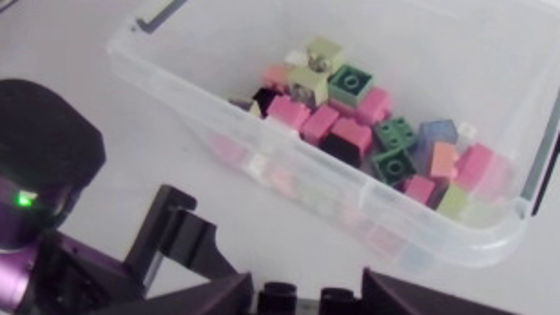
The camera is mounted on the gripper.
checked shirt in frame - N
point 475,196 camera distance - 31 cm
